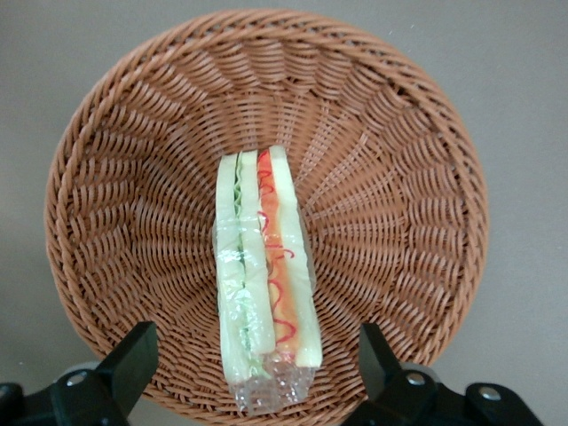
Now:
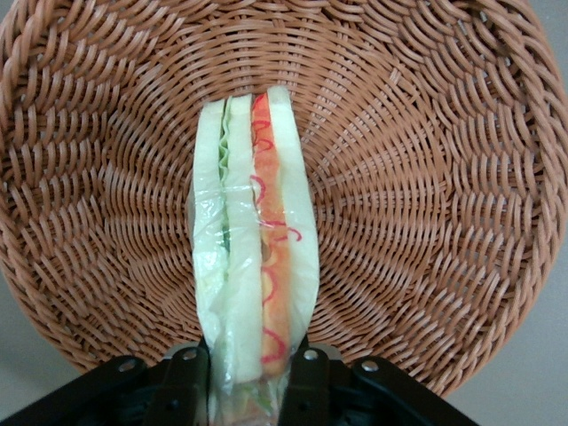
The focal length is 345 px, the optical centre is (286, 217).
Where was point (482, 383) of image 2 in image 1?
hidden
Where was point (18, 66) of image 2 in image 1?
[91, 130]
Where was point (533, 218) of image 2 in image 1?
[464, 245]
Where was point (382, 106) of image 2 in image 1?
[355, 159]
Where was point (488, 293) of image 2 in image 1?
[436, 302]
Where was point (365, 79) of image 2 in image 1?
[341, 140]
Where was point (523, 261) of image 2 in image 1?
[458, 277]
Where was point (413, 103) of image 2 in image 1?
[377, 158]
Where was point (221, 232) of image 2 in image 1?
[237, 252]
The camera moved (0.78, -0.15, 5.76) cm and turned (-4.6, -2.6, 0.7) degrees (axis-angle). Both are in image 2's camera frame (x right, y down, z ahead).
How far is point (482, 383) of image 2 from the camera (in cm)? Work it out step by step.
In image 1: hidden, so can't triangulate
Estimated depth ≈ 26.3 cm
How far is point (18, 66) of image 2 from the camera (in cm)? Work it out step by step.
In image 1: (91, 130)
Lens distortion: small
With the camera's turn undone = (91, 130) rotated by (4.6, 2.6, -0.7) degrees = (106, 105)
Shift in x = 106 − 18 = 88 px
Pixels from centre = 106 − 286 = -180 px
Depth = (focal length × move right − pixels from centre × move ahead) / shift = (345 × 0.78 − (-180) × 5.76) / 88 = (269.1 − (-1036.8)) / 88 = 1305.9 / 88 = 14.8 cm
